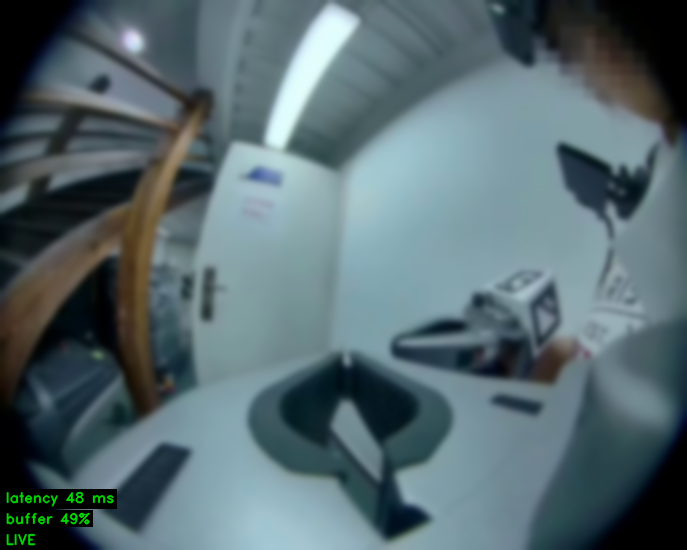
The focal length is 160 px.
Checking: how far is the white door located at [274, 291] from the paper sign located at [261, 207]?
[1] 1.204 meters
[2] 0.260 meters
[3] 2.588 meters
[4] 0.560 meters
4
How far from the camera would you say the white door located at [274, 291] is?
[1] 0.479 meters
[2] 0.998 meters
2
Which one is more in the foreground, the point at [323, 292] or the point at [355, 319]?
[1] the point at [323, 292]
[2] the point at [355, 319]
2
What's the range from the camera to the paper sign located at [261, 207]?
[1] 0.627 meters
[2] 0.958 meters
2
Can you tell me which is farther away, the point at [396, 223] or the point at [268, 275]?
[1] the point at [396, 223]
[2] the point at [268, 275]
2
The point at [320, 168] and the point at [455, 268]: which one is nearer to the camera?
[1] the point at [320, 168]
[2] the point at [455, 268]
2
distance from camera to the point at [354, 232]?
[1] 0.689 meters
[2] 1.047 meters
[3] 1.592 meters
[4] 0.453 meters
2
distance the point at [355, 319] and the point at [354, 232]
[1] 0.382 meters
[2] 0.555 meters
2
